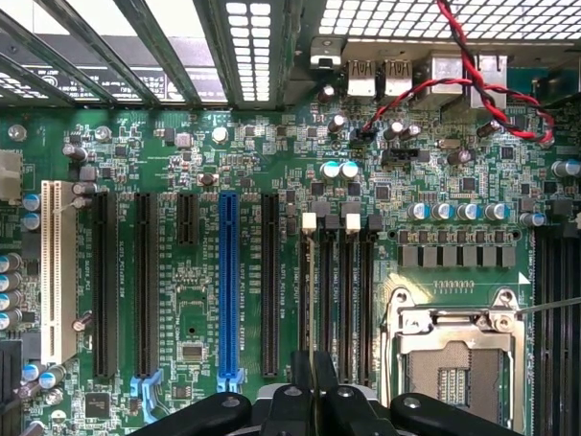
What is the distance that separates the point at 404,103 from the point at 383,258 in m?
0.081

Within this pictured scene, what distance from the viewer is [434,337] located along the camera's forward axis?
7.59 inches

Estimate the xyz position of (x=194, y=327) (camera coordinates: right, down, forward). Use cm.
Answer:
(-4.9, 5.6, 19.0)

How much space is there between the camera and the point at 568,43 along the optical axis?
0.165m

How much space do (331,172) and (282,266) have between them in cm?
5.3

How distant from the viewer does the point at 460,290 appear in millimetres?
199

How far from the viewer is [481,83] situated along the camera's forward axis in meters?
0.091

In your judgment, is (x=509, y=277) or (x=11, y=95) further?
(x=509, y=277)

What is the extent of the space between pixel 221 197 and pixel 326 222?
2.05 inches

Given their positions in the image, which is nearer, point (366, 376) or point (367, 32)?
point (367, 32)

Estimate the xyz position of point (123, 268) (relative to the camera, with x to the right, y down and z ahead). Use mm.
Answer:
(-84, 26, 188)

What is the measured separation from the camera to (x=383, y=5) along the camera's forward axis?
13.5 centimetres

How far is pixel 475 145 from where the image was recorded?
200 millimetres

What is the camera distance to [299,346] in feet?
0.633

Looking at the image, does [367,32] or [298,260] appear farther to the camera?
[298,260]

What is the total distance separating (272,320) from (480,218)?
0.398 feet

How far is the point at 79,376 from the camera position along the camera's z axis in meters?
0.186

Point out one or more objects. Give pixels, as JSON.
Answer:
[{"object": "perforated grille", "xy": [438, 10]}]
